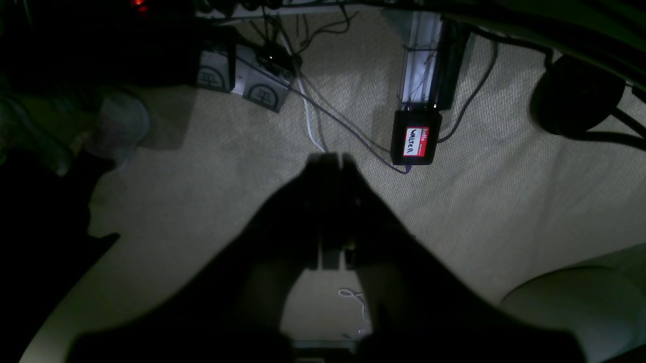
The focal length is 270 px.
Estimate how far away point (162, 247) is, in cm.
100.5
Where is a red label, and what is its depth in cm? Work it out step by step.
Pixel: (416, 137)
Edge pixels: (413, 155), (418, 127)
Span in the image = sqrt((418 - 413)^2 + (155 - 127)^2) = 28 px
True span ≈ 6.9 cm
Distance from the camera = focal length * true span / span in the image = 270 * 6.9 / 28 = 66.5 cm
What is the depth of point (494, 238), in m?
0.942
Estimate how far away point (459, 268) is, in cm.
103.8
